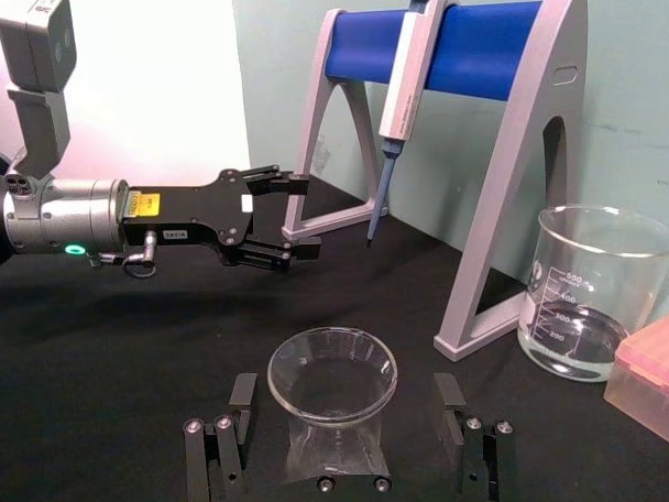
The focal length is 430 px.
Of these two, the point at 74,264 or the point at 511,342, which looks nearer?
the point at 511,342

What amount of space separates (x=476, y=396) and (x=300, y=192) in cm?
22.1

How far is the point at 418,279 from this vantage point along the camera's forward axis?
48.5 centimetres

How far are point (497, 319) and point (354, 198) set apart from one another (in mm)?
368

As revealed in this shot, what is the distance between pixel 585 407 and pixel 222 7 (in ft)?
3.181

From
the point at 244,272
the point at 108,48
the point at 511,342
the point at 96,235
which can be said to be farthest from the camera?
the point at 108,48

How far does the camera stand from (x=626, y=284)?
299 millimetres

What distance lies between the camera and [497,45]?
1.058ft

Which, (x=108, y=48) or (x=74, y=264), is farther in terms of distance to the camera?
(x=108, y=48)

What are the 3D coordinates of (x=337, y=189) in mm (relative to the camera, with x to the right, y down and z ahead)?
(4, -105, 747)

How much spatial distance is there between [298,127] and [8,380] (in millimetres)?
617

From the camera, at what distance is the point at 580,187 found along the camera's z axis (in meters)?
0.398

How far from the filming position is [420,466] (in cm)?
27.7

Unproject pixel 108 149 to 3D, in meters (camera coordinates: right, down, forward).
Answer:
(-0.493, -0.222, 0.927)

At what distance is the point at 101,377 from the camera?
348 millimetres

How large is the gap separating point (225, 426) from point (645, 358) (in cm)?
29.3

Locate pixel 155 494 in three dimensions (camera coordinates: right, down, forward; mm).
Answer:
(-109, 148, 259)

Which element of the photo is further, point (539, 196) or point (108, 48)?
point (108, 48)

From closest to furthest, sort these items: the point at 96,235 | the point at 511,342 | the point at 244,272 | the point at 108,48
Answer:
the point at 96,235 → the point at 511,342 → the point at 244,272 → the point at 108,48

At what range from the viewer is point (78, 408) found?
1.045 ft

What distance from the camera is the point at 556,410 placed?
1.044ft

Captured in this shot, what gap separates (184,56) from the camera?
91.9 cm

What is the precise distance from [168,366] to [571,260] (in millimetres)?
323
